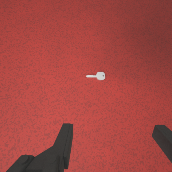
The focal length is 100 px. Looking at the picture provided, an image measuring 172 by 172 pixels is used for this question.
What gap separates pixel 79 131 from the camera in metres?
0.20

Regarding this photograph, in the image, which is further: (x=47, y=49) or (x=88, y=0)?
(x=88, y=0)

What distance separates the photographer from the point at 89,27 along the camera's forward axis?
0.939ft

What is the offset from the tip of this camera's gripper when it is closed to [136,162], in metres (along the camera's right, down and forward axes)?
(0.078, 0.113, 0.113)

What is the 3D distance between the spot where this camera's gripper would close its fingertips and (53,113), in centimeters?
15.0

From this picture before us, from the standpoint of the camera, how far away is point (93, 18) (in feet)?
0.98

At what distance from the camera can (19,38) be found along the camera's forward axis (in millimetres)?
247

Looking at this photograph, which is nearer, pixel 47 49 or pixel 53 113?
pixel 53 113

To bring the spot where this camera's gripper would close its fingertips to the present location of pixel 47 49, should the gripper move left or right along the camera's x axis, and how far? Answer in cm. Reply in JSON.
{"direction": "left", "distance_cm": 11.9}

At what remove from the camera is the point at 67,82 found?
0.755ft

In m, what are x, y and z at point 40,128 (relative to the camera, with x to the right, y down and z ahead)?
(-0.087, 0.083, 0.195)

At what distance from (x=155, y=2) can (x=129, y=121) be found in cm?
43.1

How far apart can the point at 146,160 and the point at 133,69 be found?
20.4 centimetres

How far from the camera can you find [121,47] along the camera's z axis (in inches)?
11.04

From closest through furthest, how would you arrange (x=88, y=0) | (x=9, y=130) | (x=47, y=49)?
(x=9, y=130) < (x=47, y=49) < (x=88, y=0)

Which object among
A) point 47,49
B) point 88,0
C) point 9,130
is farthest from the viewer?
point 88,0

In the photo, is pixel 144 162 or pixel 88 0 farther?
pixel 88 0

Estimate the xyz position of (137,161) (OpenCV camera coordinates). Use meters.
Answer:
(0.103, 0.150, 0.200)

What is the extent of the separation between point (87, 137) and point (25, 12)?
13.87 inches

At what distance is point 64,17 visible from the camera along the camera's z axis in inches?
11.24

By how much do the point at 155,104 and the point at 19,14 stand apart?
415 mm

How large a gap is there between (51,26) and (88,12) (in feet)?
0.40

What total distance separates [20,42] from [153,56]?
0.35m

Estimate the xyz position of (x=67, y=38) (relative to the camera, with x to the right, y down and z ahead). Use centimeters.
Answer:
(-5.0, -12.4, 26.5)

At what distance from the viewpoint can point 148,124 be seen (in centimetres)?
22.5

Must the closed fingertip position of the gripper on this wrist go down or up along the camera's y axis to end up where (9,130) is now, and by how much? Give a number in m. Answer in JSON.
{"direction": "down", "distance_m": 0.044}

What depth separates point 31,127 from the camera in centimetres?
19.3
